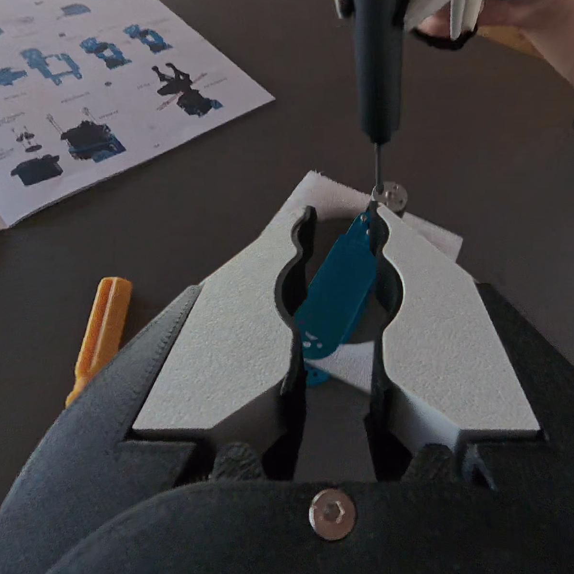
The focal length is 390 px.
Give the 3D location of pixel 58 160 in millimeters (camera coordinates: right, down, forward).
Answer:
(-155, -91, 290)

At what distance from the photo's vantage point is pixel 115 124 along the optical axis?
30.6 cm

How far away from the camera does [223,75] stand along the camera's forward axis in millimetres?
333

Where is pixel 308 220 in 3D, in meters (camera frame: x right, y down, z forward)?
(0.008, -0.022, 0.122)

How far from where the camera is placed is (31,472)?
6.9 centimetres

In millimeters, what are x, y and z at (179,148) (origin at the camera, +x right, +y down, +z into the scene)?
(-78, -106, 295)

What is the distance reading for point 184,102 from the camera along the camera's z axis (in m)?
0.318

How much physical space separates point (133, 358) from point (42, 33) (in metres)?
0.409

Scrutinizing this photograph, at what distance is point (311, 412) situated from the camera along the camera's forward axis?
0.212 m

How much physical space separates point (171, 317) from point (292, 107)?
27.5 centimetres

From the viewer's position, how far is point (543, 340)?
2.90 inches

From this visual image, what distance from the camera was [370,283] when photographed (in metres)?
0.183

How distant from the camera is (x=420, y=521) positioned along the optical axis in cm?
5.1

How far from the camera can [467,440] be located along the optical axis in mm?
62

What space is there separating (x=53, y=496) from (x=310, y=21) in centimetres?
43.7
